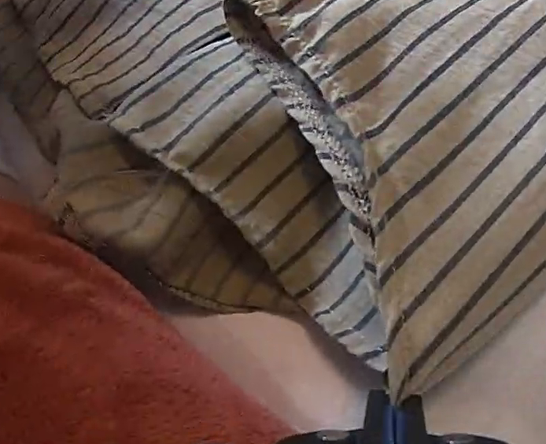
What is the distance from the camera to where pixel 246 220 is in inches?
7.79

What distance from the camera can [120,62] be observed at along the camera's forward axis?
0.23 meters

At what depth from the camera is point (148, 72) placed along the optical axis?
8.72 inches

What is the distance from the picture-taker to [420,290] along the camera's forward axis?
165 mm

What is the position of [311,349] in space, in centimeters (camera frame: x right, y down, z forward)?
(1.3, 4.4, 20.2)

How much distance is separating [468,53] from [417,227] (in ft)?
0.21

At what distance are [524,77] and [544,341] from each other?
92 millimetres

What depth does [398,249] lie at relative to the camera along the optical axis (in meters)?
0.17

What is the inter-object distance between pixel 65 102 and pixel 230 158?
3.38 inches

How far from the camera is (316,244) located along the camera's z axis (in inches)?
7.82

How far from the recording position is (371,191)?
17.0 cm

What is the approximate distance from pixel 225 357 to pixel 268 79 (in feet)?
0.32

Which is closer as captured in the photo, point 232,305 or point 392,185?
point 392,185

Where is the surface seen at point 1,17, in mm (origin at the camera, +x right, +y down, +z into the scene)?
(-144, -105, 268)

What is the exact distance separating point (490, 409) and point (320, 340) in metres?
0.06

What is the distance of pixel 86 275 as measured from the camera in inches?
6.80

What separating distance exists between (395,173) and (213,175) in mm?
62

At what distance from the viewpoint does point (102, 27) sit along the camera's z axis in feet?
0.79

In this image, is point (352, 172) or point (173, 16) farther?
point (173, 16)

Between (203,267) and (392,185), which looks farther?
(203,267)

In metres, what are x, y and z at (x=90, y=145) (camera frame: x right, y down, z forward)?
(-0.072, -0.030, 0.220)
